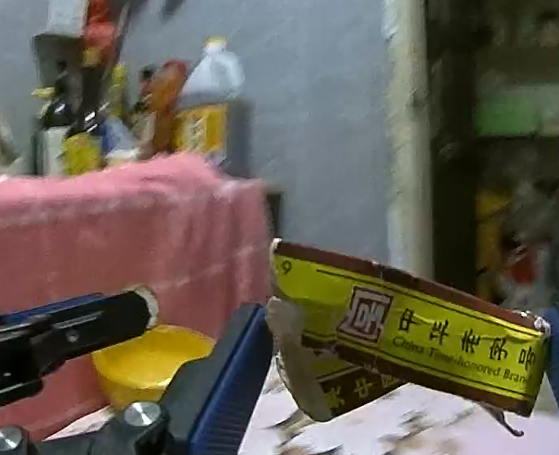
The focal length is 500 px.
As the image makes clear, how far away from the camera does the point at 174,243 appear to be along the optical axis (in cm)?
63.6

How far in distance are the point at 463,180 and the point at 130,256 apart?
1246mm

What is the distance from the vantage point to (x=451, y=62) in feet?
4.964

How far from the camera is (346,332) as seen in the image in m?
0.107

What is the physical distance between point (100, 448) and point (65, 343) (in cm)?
8.1

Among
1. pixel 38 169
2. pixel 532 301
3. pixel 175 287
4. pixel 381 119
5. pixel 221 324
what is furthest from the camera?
pixel 532 301

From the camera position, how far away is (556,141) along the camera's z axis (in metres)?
1.655

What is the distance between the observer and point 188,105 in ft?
2.701

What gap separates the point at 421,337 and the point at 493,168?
185.3 cm

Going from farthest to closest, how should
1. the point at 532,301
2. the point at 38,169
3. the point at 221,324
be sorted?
the point at 532,301 → the point at 38,169 → the point at 221,324

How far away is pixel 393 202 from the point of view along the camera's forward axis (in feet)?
2.705

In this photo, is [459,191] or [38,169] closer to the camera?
[38,169]

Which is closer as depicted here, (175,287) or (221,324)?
(175,287)

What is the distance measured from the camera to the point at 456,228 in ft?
5.032

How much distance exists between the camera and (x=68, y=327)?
6.08 inches

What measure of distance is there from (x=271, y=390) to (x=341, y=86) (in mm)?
538

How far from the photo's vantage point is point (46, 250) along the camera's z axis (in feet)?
1.538

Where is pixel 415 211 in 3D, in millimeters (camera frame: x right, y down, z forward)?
(228, -27, 819)

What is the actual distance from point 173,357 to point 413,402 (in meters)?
0.285

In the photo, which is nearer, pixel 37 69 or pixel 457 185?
pixel 37 69

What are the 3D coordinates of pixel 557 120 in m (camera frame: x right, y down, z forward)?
(1.109, -0.429, 1.763)

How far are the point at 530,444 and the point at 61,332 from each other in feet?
1.236

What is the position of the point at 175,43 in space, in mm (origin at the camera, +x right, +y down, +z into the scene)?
(-237, -381, 1010)
